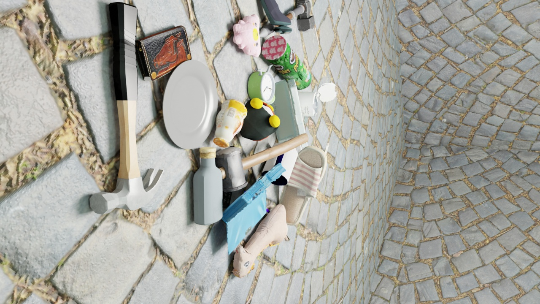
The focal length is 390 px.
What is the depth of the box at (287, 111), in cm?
111.5
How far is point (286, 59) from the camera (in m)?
1.079
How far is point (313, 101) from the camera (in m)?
1.135
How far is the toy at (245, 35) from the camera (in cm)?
92.3
